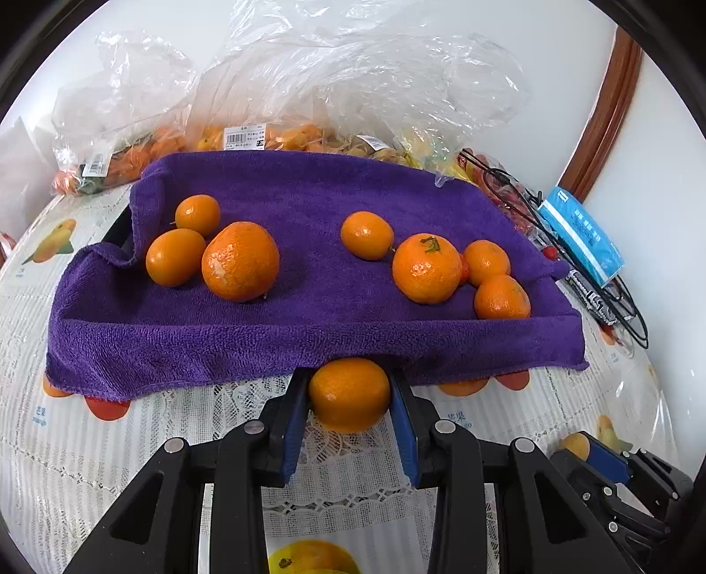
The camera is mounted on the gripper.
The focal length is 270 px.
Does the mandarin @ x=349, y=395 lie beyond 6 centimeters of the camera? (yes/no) Yes
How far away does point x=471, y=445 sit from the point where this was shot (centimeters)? About 6.6 centimeters
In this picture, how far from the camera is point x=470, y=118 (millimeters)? About 208 millimeters
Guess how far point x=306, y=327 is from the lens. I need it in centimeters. About 10.3 centimeters
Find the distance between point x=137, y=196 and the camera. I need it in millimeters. About 139 millimeters
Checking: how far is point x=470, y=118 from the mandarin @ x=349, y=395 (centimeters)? About 28.1 centimeters
